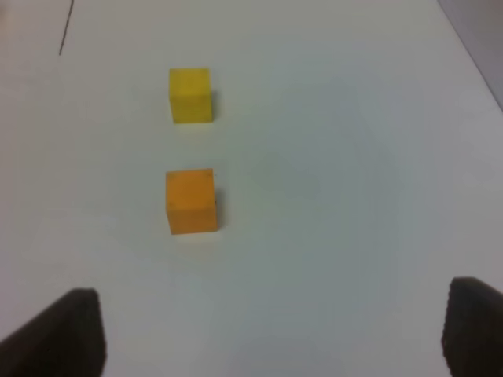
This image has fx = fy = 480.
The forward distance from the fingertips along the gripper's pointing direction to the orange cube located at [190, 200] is 252 mm.
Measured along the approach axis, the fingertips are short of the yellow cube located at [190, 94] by 362 mm.
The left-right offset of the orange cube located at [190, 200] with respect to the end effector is 45 mm left.
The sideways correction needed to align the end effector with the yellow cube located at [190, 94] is 52 mm left.
